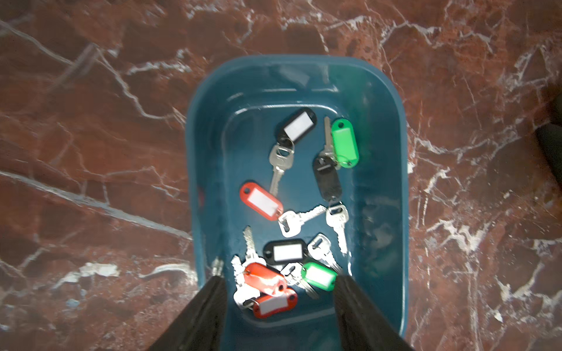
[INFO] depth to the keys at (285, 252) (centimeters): 20.8
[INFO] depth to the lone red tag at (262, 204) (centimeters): 20.1
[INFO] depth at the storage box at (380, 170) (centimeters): 18.2
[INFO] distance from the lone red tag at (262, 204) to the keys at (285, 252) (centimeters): 5.5
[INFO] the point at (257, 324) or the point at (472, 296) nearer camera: point at (257, 324)
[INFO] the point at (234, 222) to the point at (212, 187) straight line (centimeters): 4.8
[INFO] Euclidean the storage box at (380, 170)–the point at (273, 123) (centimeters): 11.1
